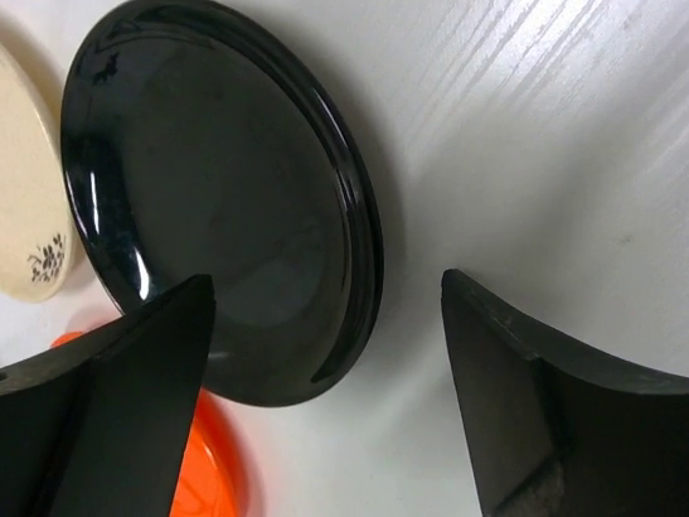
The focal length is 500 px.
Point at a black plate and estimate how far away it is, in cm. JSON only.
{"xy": [212, 163], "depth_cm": 18.0}
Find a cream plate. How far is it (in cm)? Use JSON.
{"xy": [5, 213], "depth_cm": 27.8}
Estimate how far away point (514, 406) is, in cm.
8.4
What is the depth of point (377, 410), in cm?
18.2
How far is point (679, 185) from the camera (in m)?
0.111
